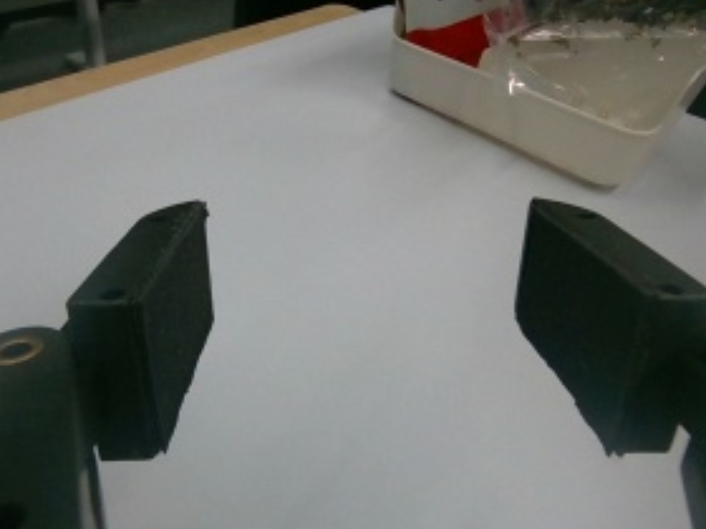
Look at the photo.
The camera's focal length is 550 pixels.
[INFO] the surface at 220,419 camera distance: 0.22 meters.
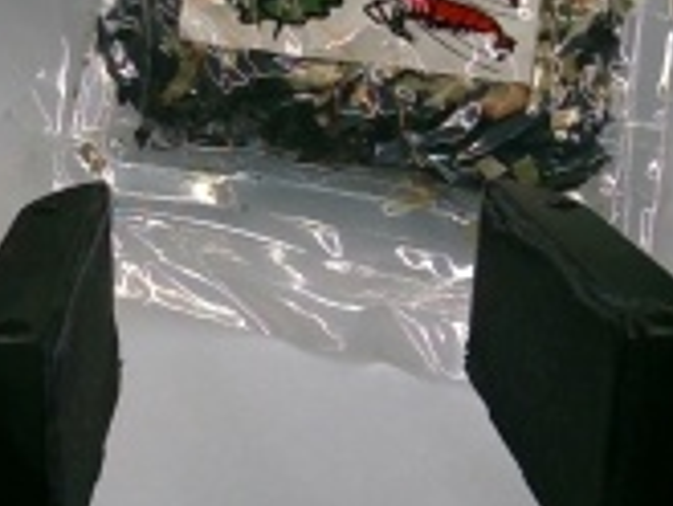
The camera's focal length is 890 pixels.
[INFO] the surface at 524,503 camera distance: 0.20 meters.
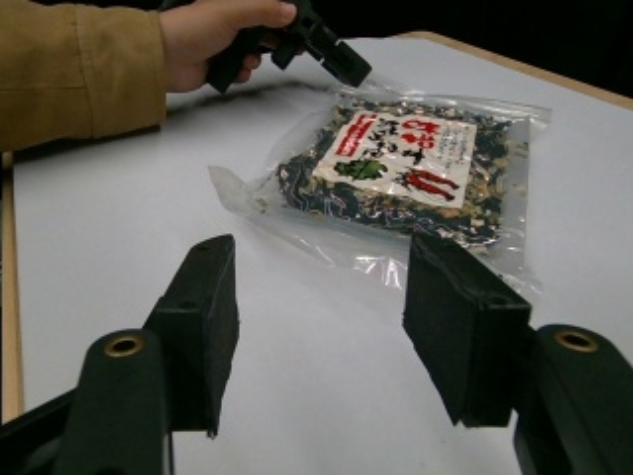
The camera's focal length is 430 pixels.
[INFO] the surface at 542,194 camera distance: 0.31 meters.
